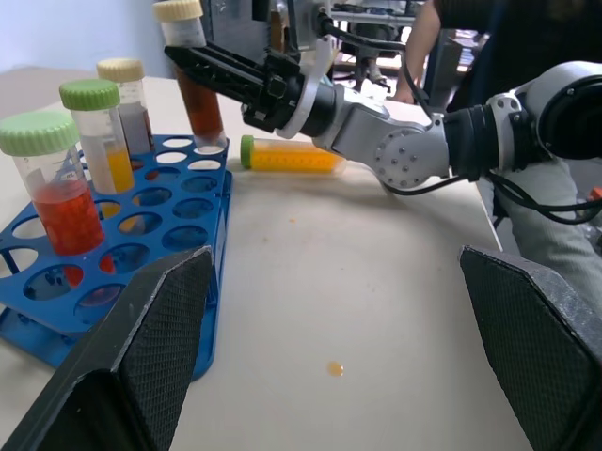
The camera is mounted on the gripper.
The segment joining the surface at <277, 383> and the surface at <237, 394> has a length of 0.8 in.
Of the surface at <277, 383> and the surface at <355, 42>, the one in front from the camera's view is the surface at <277, 383>.
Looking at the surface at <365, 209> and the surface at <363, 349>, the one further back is the surface at <365, 209>.
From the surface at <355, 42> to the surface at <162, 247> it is 8.7 in.
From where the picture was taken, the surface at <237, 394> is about 7.6 in away.
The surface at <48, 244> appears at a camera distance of 8.5 in.
